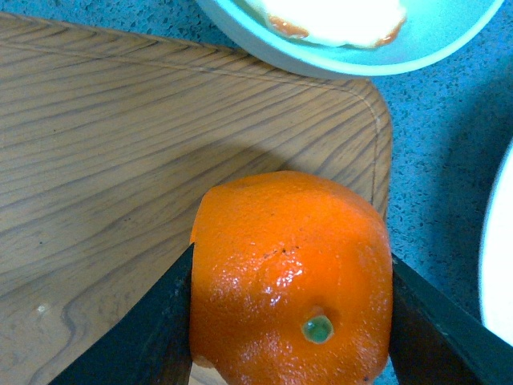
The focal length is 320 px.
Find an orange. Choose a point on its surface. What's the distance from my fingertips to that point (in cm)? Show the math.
Where the fingertips would meet: pixel (288, 255), depth ≈ 10.2 cm
Orange: pixel (291, 296), depth ≈ 7.4 cm
Forward = object depth − fingertip depth = 7.4 − 10.2 = -2.8 cm
Right of the fingertips ≈ -0.2 cm
Down from the fingertips ≈ 0.4 cm
Straight-line distance = √(forward² + right² + down²) = √((-2.8)² + (-0.2)² + 0.4²) = 2.8 cm
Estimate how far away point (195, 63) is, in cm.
12.6
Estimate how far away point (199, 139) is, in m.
0.13
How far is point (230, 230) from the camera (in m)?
0.08
